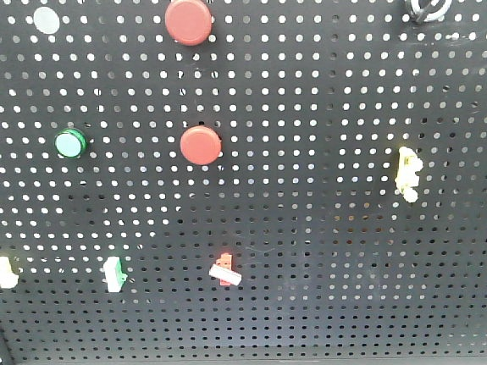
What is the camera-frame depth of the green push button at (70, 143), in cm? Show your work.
Actual size ≈ 2.7 cm
Edges: (70, 129), (70, 157)
Size in pixels = 157 − 129 = 28 px
Focal length ≈ 420 px
Depth = focal length × actual size / size in pixels = 420 × 2.7 / 28 = 40.5 cm
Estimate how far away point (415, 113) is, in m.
0.416
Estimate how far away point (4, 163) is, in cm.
42.4
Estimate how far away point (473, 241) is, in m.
0.481
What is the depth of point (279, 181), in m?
0.443
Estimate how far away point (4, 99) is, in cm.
39.5
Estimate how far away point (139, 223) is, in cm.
45.7
